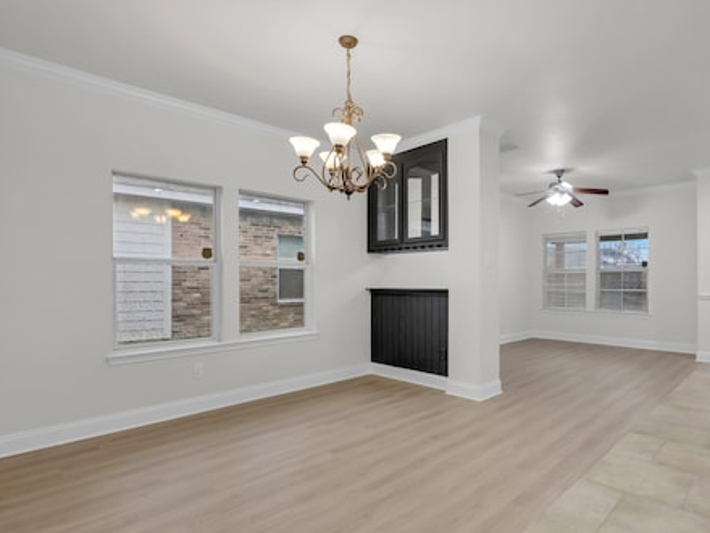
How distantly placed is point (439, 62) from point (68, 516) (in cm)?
357

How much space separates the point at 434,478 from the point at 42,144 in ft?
11.9

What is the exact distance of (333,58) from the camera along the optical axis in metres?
3.30

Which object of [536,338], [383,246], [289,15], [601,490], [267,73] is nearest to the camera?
[601,490]

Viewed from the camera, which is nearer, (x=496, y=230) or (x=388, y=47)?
(x=388, y=47)

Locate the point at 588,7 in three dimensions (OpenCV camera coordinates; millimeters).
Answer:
(1372, -1514, 2537)

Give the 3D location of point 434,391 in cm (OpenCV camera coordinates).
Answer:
(87, 134, 465)

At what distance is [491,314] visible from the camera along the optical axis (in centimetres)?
445

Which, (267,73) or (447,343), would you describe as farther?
(447,343)

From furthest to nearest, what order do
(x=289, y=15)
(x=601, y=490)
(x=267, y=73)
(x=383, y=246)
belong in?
(x=383, y=246) > (x=267, y=73) > (x=289, y=15) > (x=601, y=490)

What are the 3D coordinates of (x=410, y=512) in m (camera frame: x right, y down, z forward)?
(0.30, 1.29, 2.26)

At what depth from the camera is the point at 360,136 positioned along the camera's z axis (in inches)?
194

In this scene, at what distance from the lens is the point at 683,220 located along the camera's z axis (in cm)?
670

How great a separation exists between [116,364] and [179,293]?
0.80m

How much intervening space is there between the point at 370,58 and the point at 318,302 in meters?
2.69

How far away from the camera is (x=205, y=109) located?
4.33 m

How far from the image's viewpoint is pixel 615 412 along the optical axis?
3.71 m

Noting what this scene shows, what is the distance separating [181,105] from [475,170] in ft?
8.98

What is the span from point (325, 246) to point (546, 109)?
271 cm

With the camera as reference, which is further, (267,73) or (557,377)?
(557,377)

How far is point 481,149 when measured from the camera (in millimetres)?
4359

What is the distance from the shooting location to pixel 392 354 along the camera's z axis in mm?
5315

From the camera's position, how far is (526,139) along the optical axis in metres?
4.93
